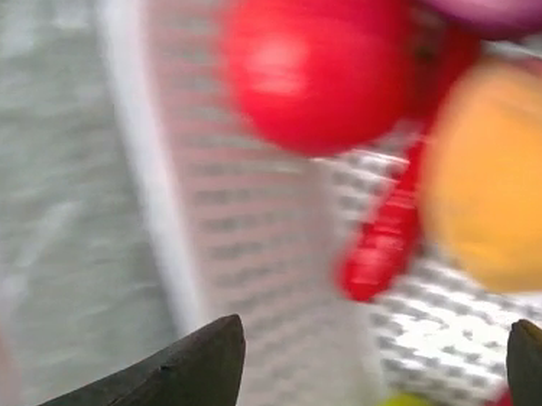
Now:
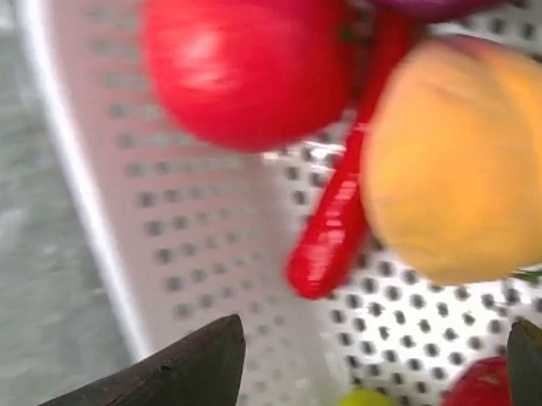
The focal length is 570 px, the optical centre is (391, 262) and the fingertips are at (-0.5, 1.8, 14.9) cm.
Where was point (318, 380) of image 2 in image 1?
[359, 382]
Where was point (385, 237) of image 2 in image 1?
[438, 245]
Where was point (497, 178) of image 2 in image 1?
out of view
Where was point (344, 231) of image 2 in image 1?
[397, 238]
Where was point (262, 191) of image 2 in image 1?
[315, 196]
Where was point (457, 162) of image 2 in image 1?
[524, 176]
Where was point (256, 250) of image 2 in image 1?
[305, 252]
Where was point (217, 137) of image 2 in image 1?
[285, 141]
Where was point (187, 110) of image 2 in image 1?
[257, 114]
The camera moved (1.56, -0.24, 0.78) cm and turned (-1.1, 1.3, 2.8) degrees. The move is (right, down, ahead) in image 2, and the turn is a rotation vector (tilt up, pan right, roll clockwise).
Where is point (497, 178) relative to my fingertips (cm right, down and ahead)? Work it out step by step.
Same point in image 1: out of view, so can't triangulate
Depth by eye ~ 16.1 cm
Right of the camera = (x - centre x) * depth / focal length = (497 - 391) * 16.1 / 570 = 3.0 cm
Down from the camera = (y - centre y) * depth / focal length = (178 - 262) * 16.1 / 570 = -2.4 cm
From the fingertips = (right, down, depth) - fingertips = (3.0, -2.4, 16.1) - (-0.5, 1.8, 14.9) = (3.5, -4.2, 1.2) cm
Between the fingers? no
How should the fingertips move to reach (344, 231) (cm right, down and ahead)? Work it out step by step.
Same point in image 1: (397, 238)
Lens distortion: small
Without the rotation = (397, 238) rotated by (1.1, -1.3, -2.8) degrees = (383, 227)
Parallax in x = 383 - 344 = 39 px
Pixels from centre = 383 - 391 = -8 px
Depth = (focal length * move right - pixels from centre * move ahead) / parallax = (570 * 1.56 - (-8) * 0.78) / 39 = (889.2 - (-6.24)) / 39 = 895.44 / 39 = 23.0 cm
Right of the camera = (x - centre x) * depth / focal length = (344 - 391) * 23.0 / 570 = -1.9 cm
Down from the camera = (y - centre y) * depth / focal length = (231 - 262) * 23.0 / 570 = -1.3 cm
From the fingertips = (right, down, depth) - fingertips = (-1.9, -1.3, 23.0) - (-0.5, 1.8, 14.9) = (-1.4, -3.1, 8.1) cm
Between the fingers? no
